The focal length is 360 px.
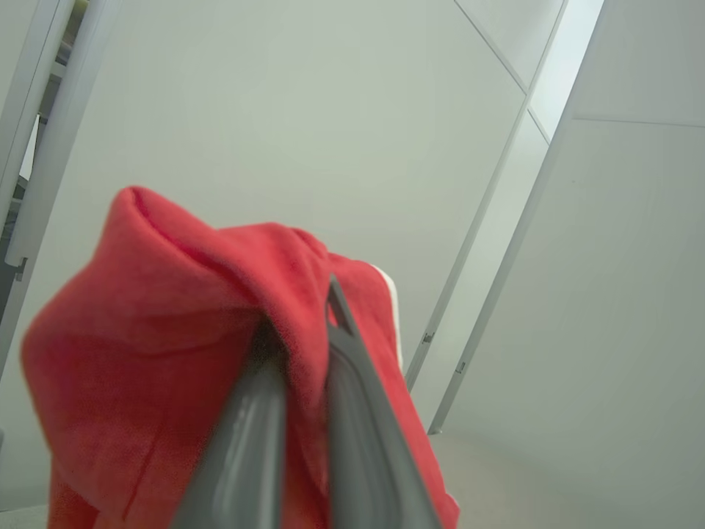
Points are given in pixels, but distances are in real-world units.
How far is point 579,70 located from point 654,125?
0.874 ft

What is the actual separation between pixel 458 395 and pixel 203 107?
1.021 metres

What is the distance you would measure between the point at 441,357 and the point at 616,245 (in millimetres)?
562

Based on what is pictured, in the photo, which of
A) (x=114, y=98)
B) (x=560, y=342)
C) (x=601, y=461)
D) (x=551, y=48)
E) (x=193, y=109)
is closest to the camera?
(x=114, y=98)

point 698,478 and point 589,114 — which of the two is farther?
point 589,114

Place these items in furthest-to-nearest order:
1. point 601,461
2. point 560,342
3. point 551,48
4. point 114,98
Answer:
point 551,48
point 560,342
point 601,461
point 114,98

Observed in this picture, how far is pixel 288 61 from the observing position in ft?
1.890

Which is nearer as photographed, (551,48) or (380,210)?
(380,210)

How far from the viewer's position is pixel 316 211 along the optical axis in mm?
716

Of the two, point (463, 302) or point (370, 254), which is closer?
point (370, 254)

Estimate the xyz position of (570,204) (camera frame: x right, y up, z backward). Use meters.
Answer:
(0.584, 0.162, -1.027)

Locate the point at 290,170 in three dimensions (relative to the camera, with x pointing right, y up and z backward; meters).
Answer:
(-0.115, 0.172, -0.644)

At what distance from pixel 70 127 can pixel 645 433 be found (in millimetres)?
1190

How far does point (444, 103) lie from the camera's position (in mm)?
885

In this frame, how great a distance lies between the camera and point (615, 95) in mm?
998

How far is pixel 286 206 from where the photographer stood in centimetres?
66.1

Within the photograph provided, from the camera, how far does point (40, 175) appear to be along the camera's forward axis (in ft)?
1.300

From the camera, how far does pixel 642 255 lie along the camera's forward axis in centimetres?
89.5

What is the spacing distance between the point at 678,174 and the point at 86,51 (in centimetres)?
117.6

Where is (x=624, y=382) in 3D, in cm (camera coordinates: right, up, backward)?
(61.3, -26.7, -86.3)

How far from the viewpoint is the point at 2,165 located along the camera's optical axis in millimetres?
367

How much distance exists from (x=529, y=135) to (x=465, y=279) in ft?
1.577

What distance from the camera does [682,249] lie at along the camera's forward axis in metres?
0.844
